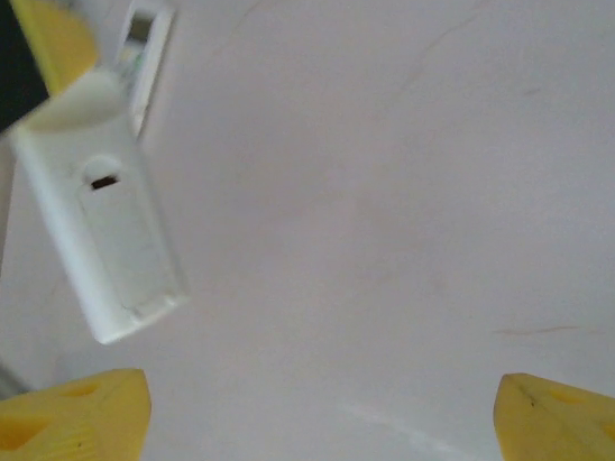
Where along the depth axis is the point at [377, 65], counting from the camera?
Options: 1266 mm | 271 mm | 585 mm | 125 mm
271 mm
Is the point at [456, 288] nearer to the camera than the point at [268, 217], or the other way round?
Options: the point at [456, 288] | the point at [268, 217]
the point at [456, 288]
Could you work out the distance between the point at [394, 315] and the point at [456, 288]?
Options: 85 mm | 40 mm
40 mm
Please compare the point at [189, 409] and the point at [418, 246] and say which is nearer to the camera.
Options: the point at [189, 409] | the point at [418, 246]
the point at [418, 246]
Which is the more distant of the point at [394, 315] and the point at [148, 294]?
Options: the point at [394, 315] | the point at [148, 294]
the point at [394, 315]
